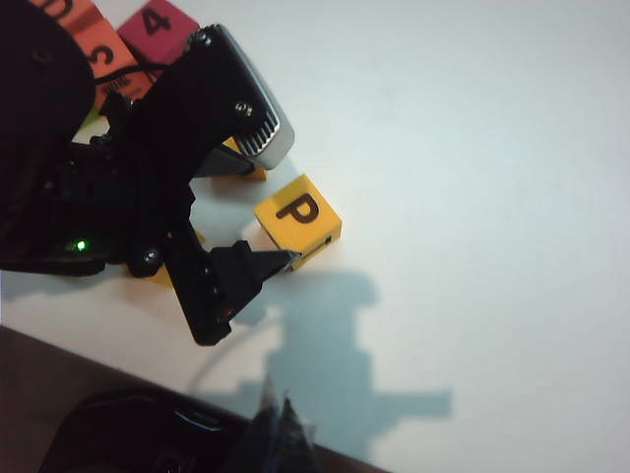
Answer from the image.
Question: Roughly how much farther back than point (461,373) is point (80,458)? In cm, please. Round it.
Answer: 55

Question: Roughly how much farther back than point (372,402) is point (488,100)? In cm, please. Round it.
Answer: 6

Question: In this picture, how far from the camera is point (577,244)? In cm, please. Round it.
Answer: 39

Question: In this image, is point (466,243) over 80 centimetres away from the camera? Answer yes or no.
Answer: No.

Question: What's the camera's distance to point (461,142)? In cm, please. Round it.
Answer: 41

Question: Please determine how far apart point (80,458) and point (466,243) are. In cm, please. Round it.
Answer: 92

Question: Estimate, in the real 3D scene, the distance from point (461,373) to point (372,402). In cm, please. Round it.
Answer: 7

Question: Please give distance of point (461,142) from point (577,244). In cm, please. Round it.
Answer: 13

